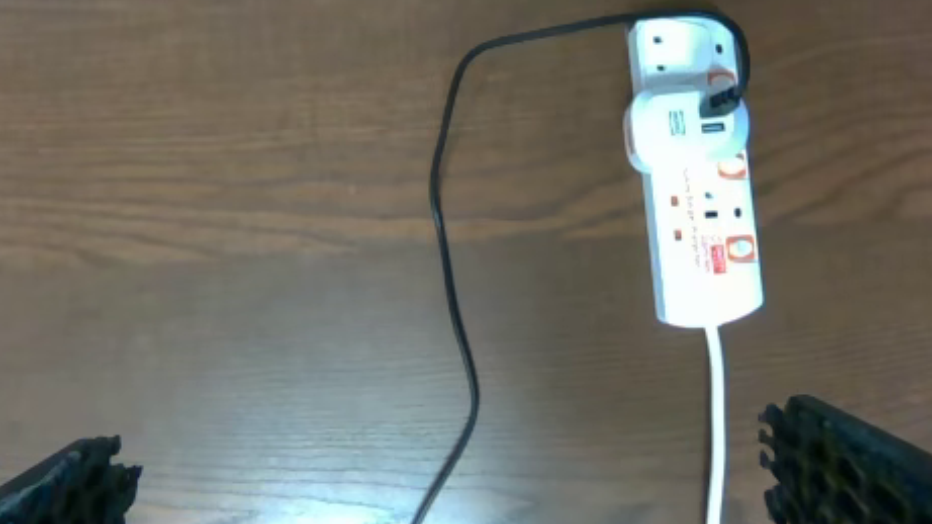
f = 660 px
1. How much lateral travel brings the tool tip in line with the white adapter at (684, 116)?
15.7 cm right or so.
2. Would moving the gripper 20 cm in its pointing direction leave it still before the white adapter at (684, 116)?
Yes.
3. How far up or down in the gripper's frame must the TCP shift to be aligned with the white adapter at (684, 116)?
Move 3.0 cm down.
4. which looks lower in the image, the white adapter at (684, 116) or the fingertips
In the image, the fingertips appear lower than the white adapter at (684, 116).
